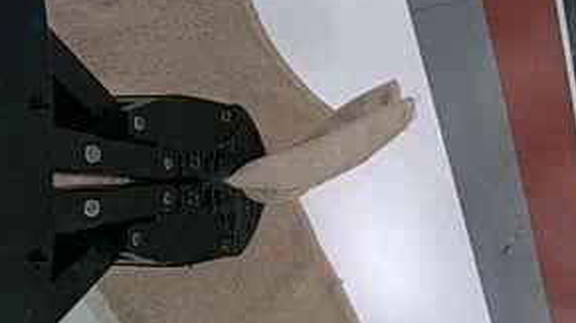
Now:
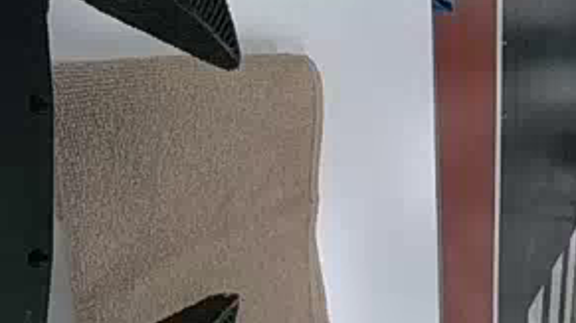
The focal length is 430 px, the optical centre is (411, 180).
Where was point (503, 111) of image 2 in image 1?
[573, 46]
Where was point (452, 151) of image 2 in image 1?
[519, 98]
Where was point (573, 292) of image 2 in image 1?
out of view
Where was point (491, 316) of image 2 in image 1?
out of view
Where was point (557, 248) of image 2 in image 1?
out of view
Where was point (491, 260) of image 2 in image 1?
out of view
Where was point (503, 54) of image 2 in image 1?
out of view
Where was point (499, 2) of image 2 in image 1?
out of view
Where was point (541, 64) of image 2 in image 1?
out of view
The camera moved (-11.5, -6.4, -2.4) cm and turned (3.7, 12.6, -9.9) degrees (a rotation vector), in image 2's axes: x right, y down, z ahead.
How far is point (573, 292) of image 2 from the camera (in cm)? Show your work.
Same point in image 1: out of view, so can't triangulate
Depth ≈ 631.3 cm
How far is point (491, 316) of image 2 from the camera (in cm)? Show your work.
Same point in image 1: out of view, so can't triangulate
Depth ≈ 347.3 cm
